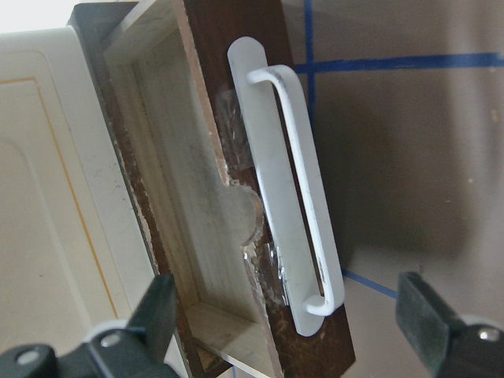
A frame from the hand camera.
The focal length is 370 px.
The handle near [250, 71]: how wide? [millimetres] 37
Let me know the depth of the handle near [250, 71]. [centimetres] 21.5
